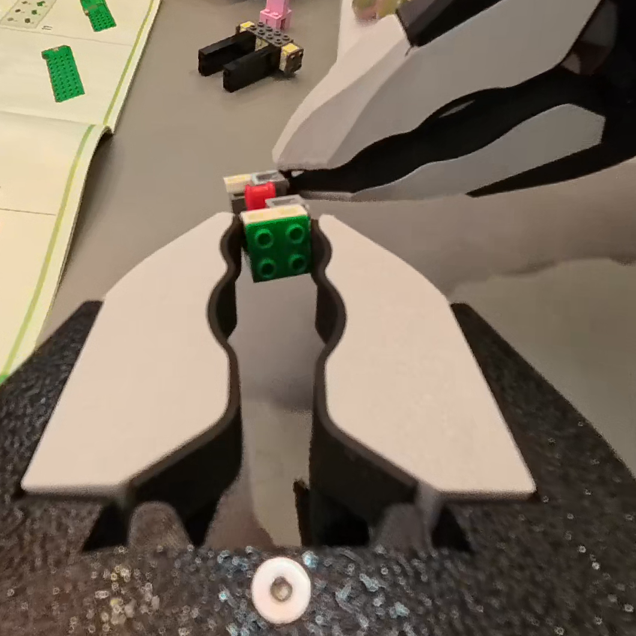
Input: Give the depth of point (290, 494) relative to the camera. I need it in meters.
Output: 0.168 meters
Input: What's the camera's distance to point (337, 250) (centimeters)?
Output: 11.0 centimeters
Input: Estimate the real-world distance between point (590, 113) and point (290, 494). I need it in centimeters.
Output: 14.5 centimeters
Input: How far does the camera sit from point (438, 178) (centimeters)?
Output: 14.8 centimeters
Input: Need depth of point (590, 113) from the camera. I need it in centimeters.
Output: 13.3 centimeters
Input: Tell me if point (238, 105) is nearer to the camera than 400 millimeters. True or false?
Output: true
